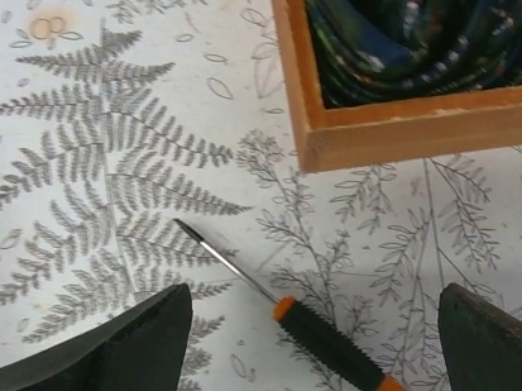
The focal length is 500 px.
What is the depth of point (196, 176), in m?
0.194
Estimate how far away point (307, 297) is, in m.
0.190
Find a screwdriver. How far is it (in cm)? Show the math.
Position in the image: (303, 324)
Edges: (312, 353), (333, 326)
Apparent size = √((333 - 312)² + (353 - 326)²) = 34 px
True size ≈ 1.2 cm
Distance from the camera = focal length × true size / apparent size = 500 × 1.2 / 34 = 17.6 cm
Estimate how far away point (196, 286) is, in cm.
18.8
